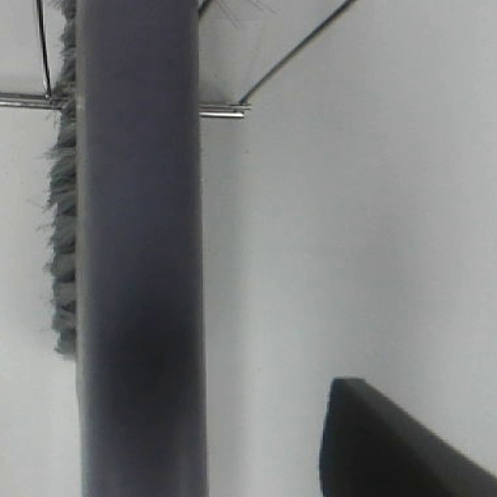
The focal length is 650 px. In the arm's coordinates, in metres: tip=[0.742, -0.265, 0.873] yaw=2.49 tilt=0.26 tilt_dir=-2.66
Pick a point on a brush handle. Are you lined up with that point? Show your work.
Brush handle: pixel (139, 318)
Where the gripper would land: (142, 381)
Error right in the picture: about 0.000 m
Error up in the picture: about 0.014 m
Picture right, in the arm's axes = (cos(yaw), sin(yaw)) = (cos(2.49), sin(2.49)) = (-0.795, 0.606)
Picture up, in the arm's axes = (-sin(yaw), cos(yaw)) = (-0.606, -0.795)
Move = error right * picture right + error up * picture up = 0.000 * (-0.795, 0.606) + 0.014 * (-0.606, -0.795) = (-0.008, -0.011) m
Target = tip + move = (0.742, -0.265) + (-0.008, -0.011) = (0.734, -0.276) m
Length of the move = sqrt((-0.008)^2 + (-0.011)^2) = 0.014 m
Lined up (within 0.02 m)? 0.014 < 0.02, so yes
